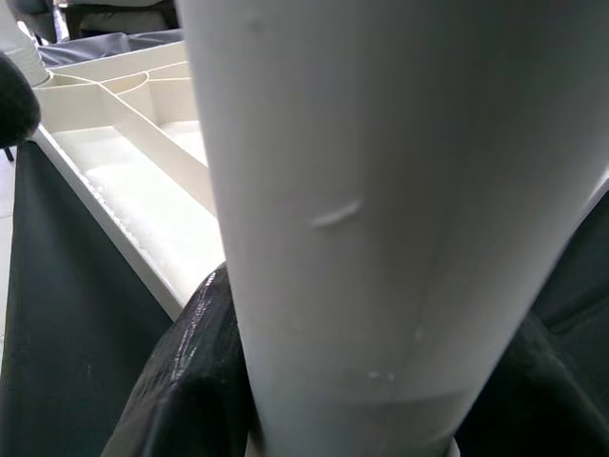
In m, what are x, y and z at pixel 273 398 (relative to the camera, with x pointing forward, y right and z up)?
(0.060, -0.005, -0.027)

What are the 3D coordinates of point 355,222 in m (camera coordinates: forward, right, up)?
(0.052, 0.007, 0.000)

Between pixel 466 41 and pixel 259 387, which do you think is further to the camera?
pixel 259 387

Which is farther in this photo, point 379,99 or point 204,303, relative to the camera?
point 204,303

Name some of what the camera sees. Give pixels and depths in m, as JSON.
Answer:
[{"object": "leg", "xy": [401, 218], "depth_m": 0.050}]

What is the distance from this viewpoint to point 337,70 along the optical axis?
0.04 metres

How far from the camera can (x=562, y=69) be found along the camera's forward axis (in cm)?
4.0

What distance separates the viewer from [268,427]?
0.205 ft

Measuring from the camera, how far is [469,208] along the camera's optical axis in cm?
4.8

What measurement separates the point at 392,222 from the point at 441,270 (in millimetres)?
10

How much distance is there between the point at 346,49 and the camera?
4.2 cm

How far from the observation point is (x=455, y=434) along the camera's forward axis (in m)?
0.06

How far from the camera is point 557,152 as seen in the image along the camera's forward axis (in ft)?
0.15

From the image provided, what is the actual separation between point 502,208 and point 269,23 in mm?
36

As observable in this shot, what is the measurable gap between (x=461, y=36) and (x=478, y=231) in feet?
0.08

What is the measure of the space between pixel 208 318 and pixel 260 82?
3.7 centimetres

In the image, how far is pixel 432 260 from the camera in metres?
0.05
